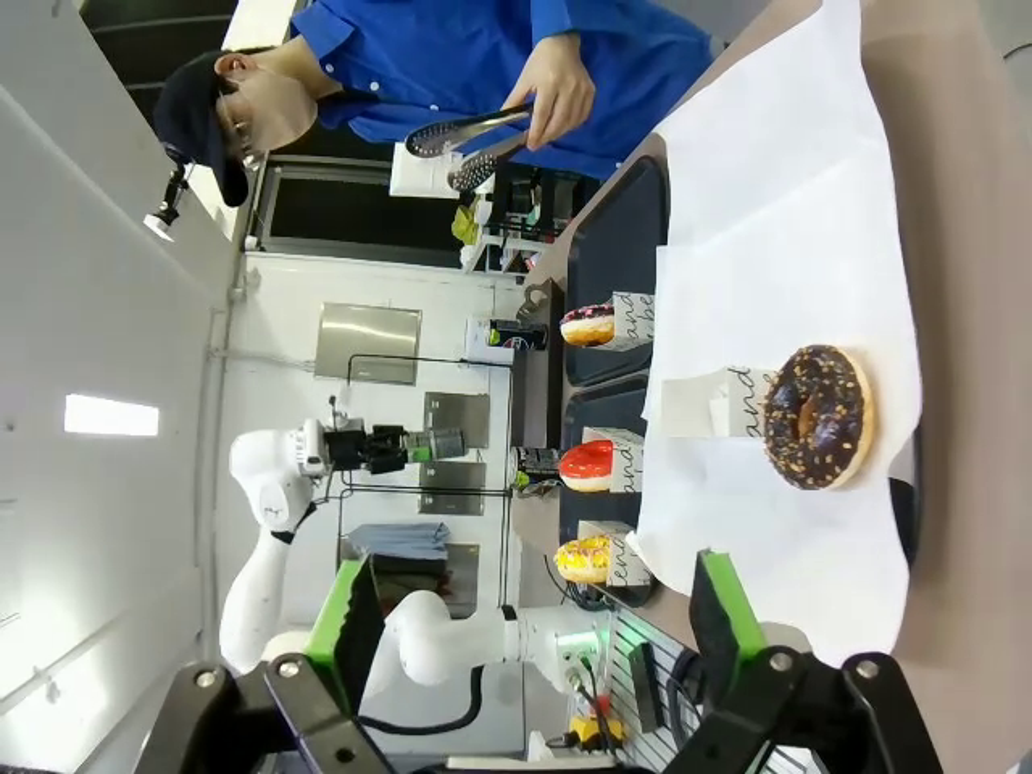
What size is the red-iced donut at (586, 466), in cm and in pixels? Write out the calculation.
Physical size ≈ 5.4 cm
Edges: (586, 444), (586, 491)
Size in the image = 491 - 444 = 47 px
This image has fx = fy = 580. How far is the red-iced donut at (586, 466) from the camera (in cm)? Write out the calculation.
Distance = focal length · physical size / size in the image = 580 · 5.4 / 47 = 66.6 cm
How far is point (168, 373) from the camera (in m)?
3.672
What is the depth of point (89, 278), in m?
2.636
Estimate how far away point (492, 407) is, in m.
4.737
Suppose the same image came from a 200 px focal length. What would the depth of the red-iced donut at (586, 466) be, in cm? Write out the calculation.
Distance = focal length · physical size / size in the image = 200 · 5.4 / 47 = 23.0 cm
